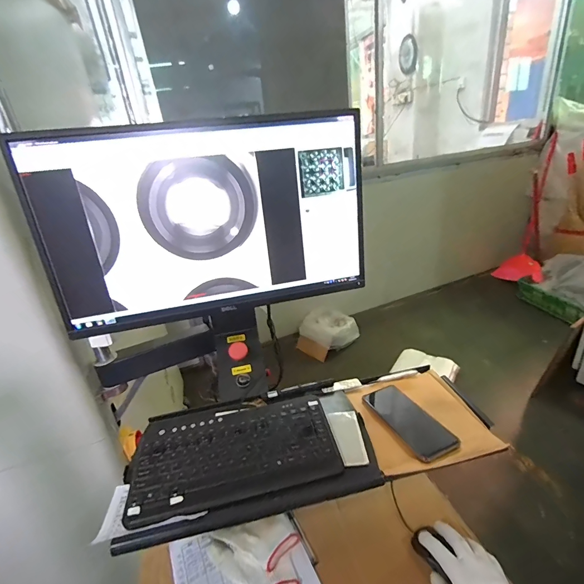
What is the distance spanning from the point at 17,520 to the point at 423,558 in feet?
3.439

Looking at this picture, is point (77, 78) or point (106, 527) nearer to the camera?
point (106, 527)

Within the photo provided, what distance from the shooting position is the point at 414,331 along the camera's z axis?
232.2 centimetres

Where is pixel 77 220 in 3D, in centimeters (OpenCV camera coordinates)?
(-34.0, -11.3, 52.8)

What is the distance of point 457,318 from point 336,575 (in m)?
2.129

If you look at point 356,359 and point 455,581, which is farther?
point 356,359

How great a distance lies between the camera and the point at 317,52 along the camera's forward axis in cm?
223.8

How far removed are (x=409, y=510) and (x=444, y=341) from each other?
188.2cm

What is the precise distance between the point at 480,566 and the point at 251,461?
1.194 ft

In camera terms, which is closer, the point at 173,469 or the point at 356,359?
the point at 173,469

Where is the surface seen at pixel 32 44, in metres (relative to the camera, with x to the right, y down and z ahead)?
(-0.987, -0.943, 1.267)

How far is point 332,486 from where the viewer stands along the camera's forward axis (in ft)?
1.571

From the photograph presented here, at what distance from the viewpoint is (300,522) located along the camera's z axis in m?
0.606

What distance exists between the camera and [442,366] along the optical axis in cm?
154.9

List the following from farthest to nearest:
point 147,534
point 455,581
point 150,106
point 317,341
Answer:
point 317,341 > point 150,106 > point 455,581 > point 147,534

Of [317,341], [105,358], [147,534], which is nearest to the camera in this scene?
[147,534]

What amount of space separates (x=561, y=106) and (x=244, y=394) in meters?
2.721

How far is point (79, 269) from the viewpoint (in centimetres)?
55.2

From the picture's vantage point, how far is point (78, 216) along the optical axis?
526 mm

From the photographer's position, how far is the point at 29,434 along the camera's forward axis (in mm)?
749

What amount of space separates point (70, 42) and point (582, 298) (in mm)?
2807

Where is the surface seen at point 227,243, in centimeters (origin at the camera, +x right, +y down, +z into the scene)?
(-11.5, -8.6, 58.9)

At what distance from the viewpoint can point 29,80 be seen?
4.217 ft
